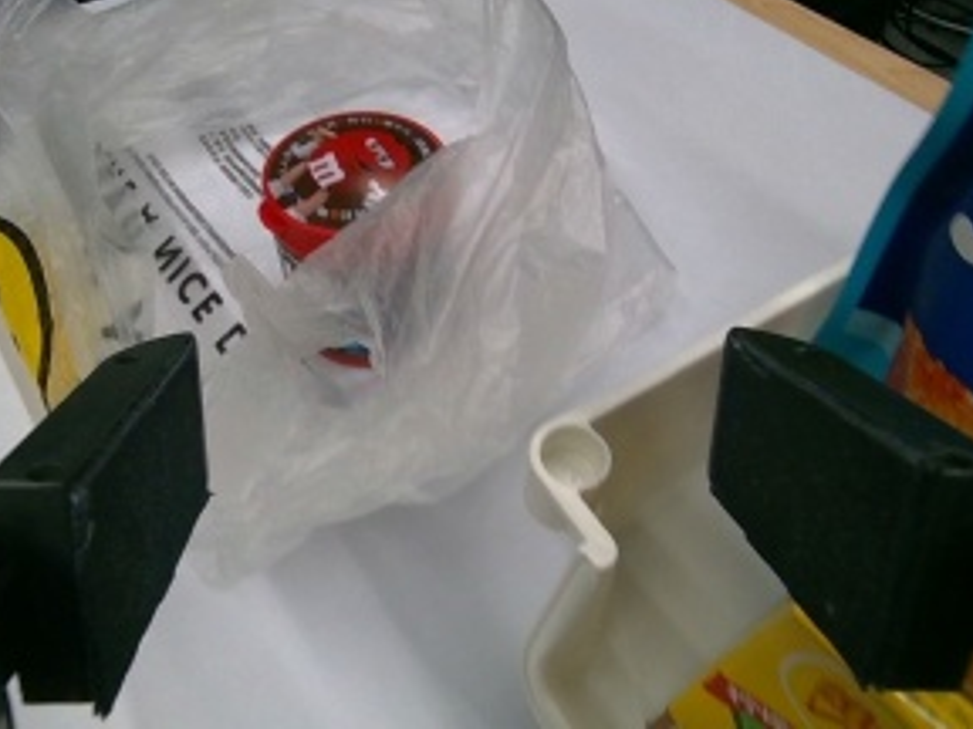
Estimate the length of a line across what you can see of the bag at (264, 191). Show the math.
Real size ≈ 22.4 cm
Opposite edges: (7, 311), (562, 54)
Size in pixels = √((562 − 7)² + (311 − 54)²) = 612 px
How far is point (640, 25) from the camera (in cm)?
42.9
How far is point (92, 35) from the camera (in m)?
0.36
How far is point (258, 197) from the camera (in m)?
0.35
